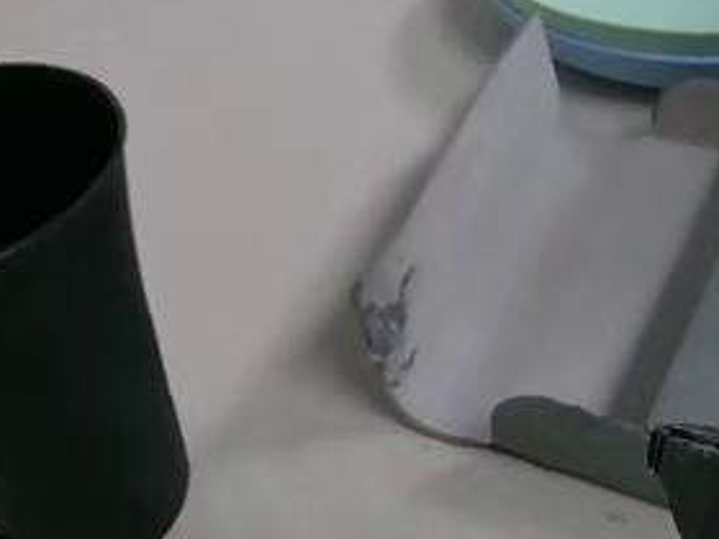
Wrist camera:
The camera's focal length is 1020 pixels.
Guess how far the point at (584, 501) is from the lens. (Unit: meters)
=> 0.25 metres.
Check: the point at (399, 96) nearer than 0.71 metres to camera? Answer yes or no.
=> Yes.
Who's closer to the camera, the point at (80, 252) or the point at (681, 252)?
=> The point at (80, 252).
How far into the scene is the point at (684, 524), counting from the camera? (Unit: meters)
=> 0.10 metres.
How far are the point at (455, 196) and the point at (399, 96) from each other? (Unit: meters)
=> 0.12 metres.
